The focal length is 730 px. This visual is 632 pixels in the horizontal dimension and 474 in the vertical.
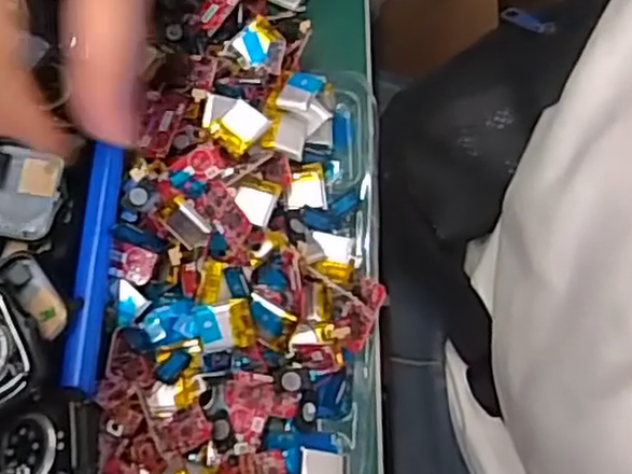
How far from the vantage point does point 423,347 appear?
50.2cm

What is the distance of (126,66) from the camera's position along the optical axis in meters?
0.227

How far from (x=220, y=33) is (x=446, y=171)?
17.9 centimetres

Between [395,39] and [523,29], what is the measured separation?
15.80 inches

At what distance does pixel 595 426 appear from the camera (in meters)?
0.275

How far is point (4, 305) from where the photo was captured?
0.253m

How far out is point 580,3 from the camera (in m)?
0.464

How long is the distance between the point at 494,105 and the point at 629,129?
16.6 centimetres

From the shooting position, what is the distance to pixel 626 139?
0.914 ft

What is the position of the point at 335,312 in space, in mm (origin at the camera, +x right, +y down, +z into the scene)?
(7, 30, 305)

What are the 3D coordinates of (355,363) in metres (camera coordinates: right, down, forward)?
(0.015, 0.049, 0.303)

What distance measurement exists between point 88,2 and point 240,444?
0.553ft

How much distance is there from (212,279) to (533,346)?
15.0 centimetres

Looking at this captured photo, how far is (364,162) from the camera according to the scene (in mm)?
327

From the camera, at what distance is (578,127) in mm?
306

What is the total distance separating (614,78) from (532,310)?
0.371 ft

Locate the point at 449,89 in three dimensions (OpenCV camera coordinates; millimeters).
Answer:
(82, -93, 452)

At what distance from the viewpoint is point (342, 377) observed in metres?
0.300
